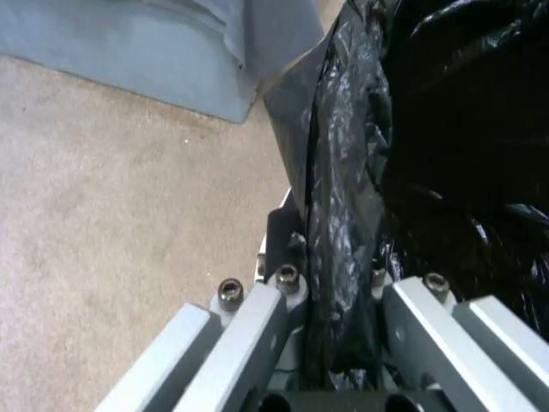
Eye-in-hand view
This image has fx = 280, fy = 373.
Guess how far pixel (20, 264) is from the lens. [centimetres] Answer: 44.1 centimetres
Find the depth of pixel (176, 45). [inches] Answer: 17.9 inches
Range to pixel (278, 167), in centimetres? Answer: 51.1 centimetres
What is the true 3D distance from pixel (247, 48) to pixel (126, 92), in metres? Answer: 0.322 metres
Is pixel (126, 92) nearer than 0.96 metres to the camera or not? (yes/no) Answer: yes
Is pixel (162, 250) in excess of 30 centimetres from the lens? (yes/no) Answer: yes
